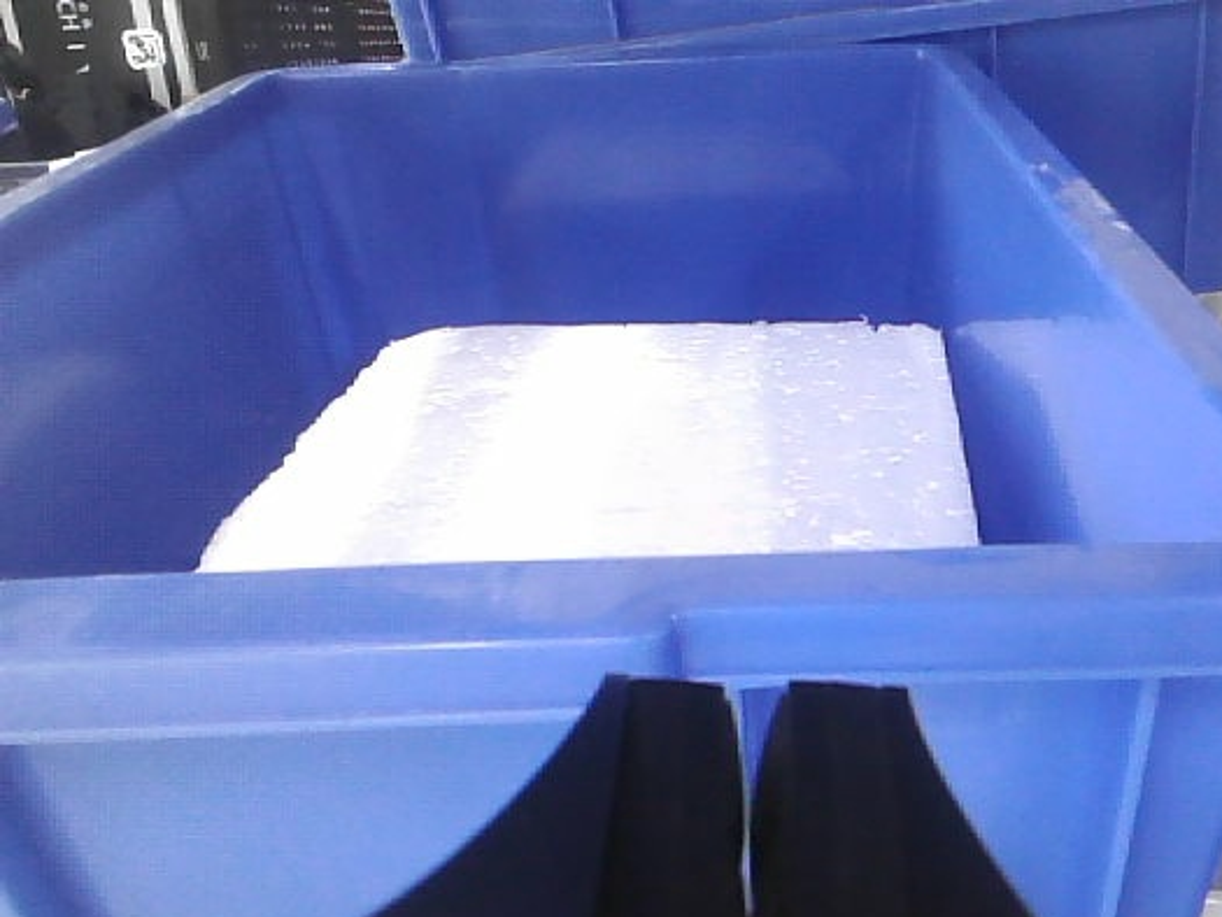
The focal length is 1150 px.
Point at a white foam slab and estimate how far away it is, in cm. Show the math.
Position in the image: (482, 443)
Opposite edges: (295, 450), (958, 429)
Apparent span = √((958 − 295)² + (450 − 429)²) = 663 px
Physical span ≈ 24.2 cm
Distance = focal length × physical span / apparent span = 1150 × 24.2 / 663 = 42.0 cm
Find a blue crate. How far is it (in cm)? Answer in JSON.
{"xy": [240, 755], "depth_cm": 19.0}
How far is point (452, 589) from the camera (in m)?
0.168
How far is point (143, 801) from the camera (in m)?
0.199
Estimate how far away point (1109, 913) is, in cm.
21.9
